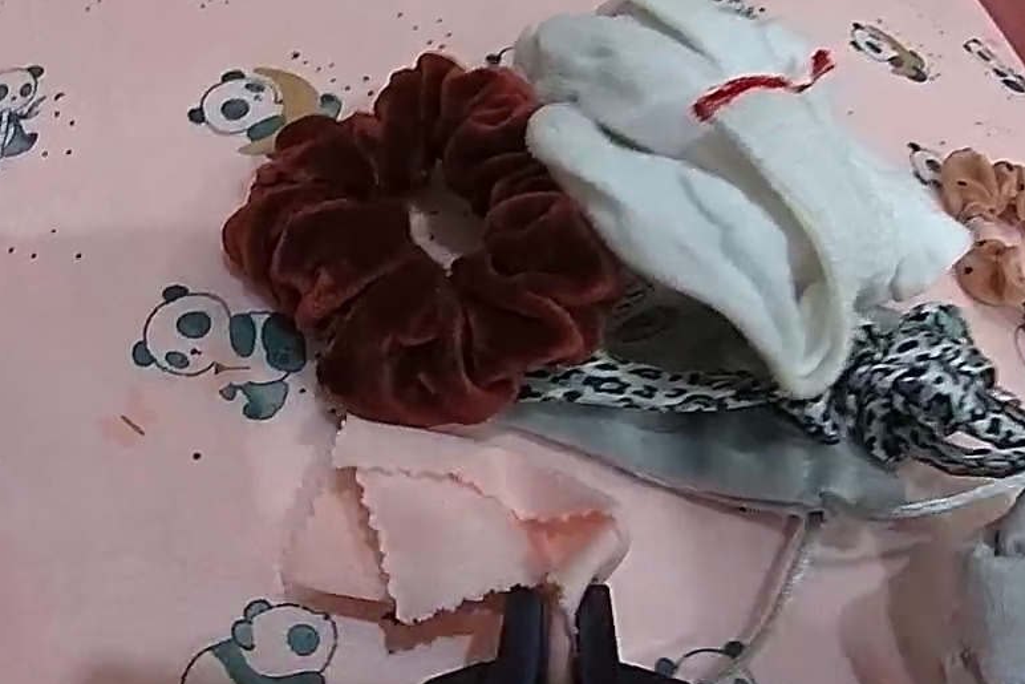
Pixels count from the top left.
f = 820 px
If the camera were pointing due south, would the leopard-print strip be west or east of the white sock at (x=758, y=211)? west
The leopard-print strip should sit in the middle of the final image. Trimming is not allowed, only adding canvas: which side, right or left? right
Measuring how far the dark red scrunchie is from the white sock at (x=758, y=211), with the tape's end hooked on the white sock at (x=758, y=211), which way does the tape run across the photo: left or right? left
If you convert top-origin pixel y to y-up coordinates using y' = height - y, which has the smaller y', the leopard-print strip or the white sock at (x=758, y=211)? the leopard-print strip
